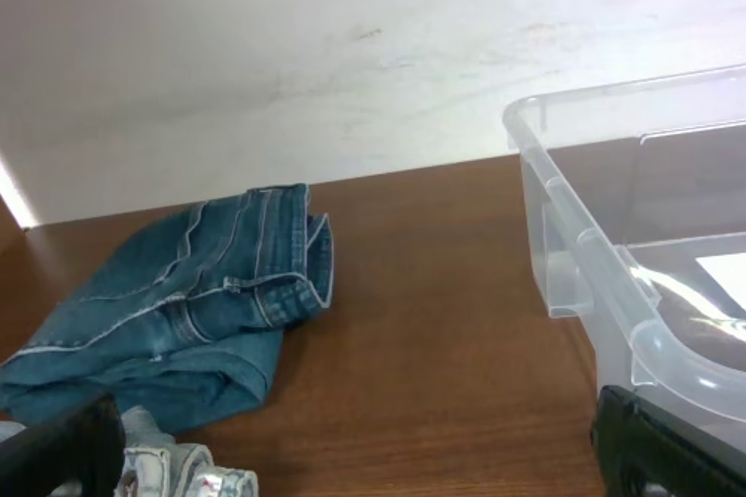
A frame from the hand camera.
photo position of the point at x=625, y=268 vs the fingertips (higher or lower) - higher
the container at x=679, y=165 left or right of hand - right
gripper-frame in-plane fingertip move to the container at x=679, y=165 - right 234 millimetres, down 32 millimetres
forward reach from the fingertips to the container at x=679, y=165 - 272 millimetres
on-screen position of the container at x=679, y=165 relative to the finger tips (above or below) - above
